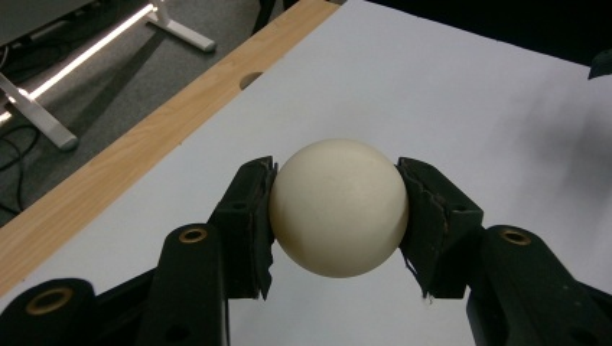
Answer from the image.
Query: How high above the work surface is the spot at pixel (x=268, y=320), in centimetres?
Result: about 0.0 cm
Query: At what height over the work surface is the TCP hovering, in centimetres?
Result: about 19.0 cm
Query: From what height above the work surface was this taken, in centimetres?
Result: about 28.9 cm
